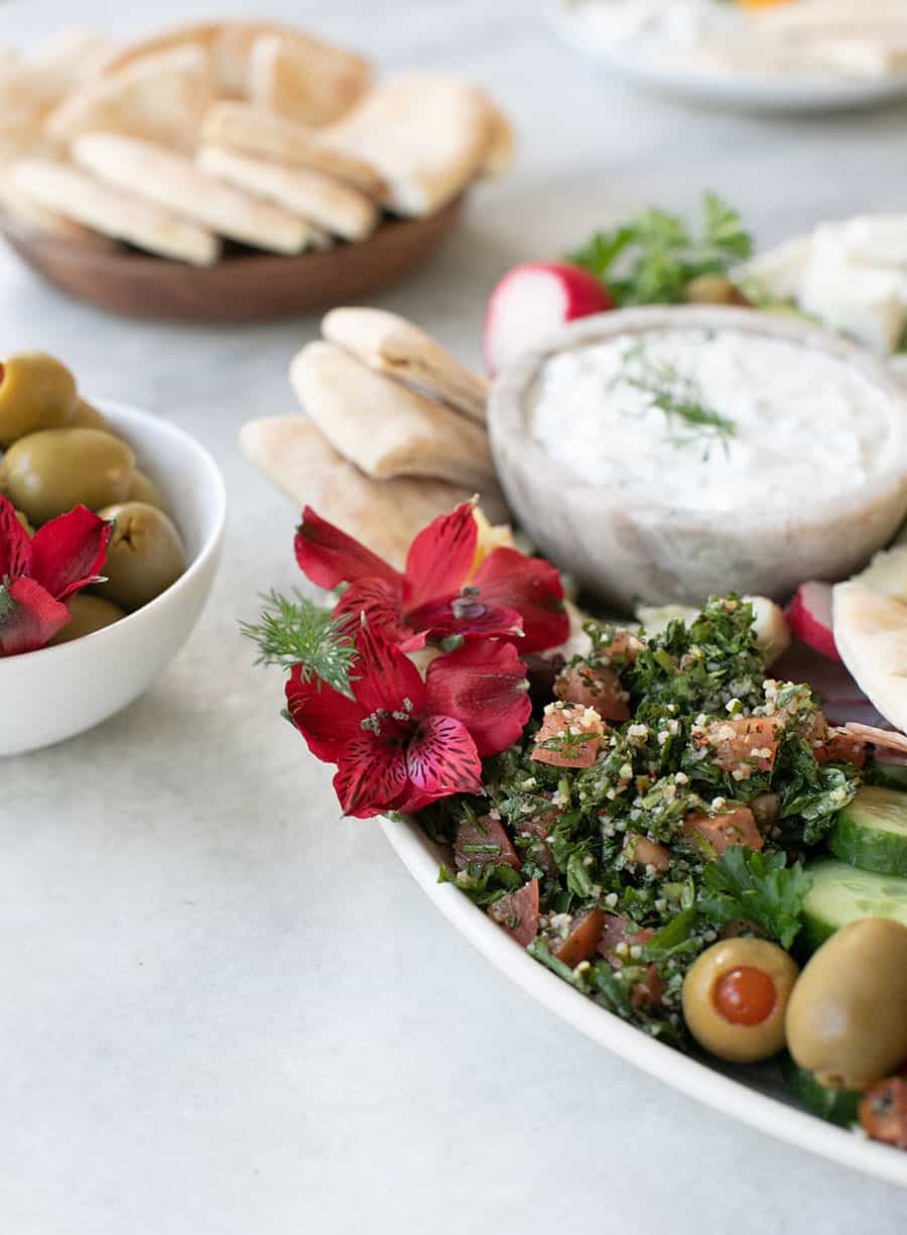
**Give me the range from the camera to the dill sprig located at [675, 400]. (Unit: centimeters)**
48.6 cm

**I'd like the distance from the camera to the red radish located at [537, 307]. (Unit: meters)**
0.567 m

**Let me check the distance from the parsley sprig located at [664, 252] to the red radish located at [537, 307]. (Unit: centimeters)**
5.0 cm

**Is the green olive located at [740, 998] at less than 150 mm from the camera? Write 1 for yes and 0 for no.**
0

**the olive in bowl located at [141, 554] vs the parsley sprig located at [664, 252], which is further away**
The parsley sprig

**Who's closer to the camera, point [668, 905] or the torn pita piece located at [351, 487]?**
Point [668, 905]

